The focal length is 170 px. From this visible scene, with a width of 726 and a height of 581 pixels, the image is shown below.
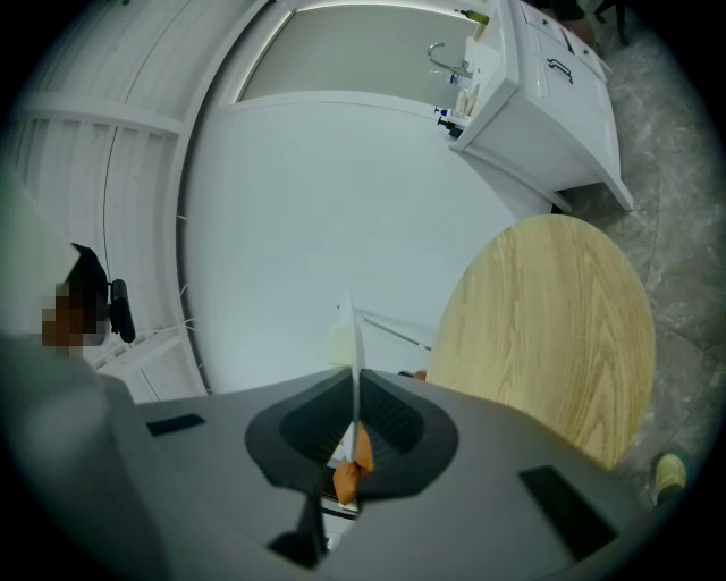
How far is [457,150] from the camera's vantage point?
0.652 m

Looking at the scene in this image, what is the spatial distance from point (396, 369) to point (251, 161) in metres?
1.654

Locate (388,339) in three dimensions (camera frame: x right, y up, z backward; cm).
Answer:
(16.3, -31.6, -101.4)

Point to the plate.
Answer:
(354, 352)

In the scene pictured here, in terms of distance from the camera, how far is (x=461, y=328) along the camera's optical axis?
1.380ft

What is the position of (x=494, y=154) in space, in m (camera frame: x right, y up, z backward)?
(0.621, 0.626, -0.565)

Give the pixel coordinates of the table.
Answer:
(556, 329)

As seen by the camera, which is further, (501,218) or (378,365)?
(378,365)

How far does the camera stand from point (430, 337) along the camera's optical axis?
962mm

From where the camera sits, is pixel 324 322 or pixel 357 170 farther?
pixel 324 322

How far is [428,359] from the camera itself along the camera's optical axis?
39.98 inches

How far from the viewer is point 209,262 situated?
43.44 inches

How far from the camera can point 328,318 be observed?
103.9 centimetres

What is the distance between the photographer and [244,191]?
896 mm

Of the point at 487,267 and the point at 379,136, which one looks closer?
the point at 487,267

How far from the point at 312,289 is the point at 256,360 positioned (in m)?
0.924

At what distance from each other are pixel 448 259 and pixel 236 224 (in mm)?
1328

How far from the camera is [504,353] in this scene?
0.239 metres

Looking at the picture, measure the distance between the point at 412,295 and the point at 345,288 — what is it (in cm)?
37.3
